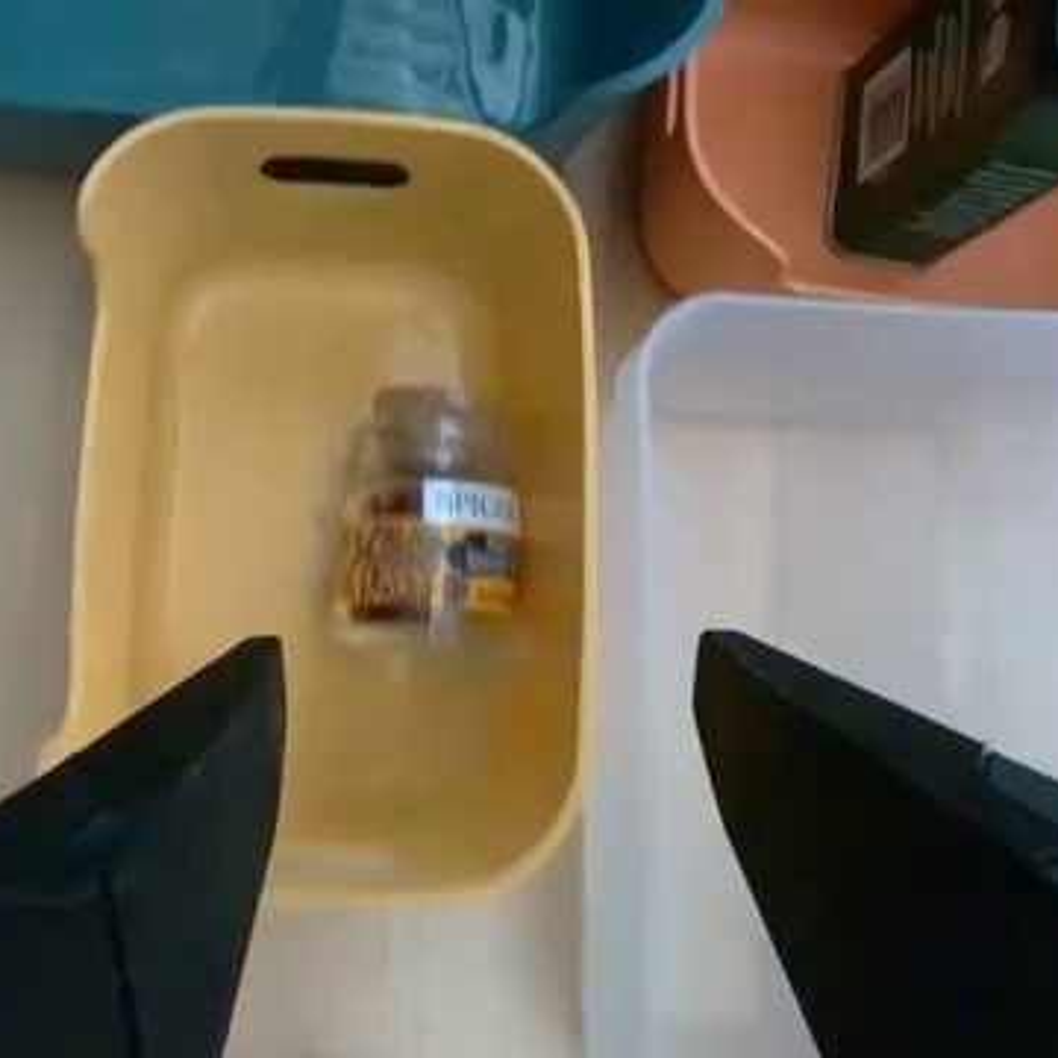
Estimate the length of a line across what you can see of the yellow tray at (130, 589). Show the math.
Real size ~ 15.8 cm
Edges: (311, 902), (350, 116)
Apparent size = sqrt((350 - 311)**2 + (902 - 116)**2) = 787 px
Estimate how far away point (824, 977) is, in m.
0.081
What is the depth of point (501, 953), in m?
0.234
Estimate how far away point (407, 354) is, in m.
0.251
